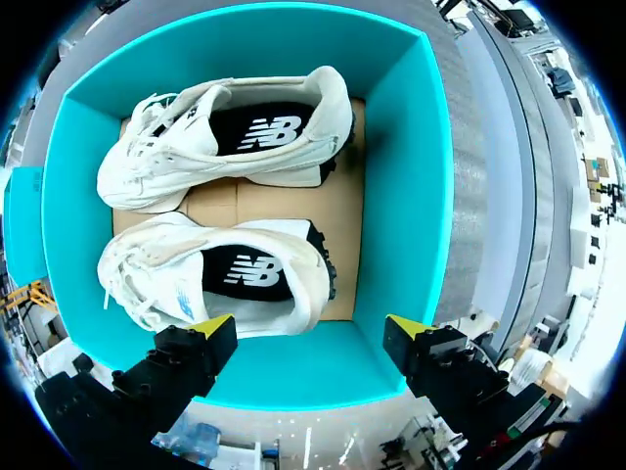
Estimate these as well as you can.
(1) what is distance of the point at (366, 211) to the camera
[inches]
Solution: 8.8
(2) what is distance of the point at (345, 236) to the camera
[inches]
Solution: 9.3
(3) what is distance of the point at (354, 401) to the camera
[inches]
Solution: 4.9
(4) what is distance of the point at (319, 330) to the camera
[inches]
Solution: 9.1
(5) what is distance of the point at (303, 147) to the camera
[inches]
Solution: 4.9
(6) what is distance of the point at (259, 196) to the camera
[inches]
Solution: 8.6
